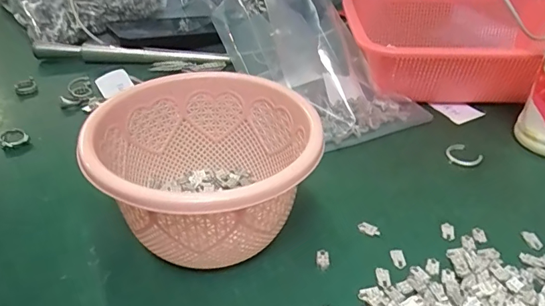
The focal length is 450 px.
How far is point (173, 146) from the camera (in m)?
0.27
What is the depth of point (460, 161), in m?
0.41
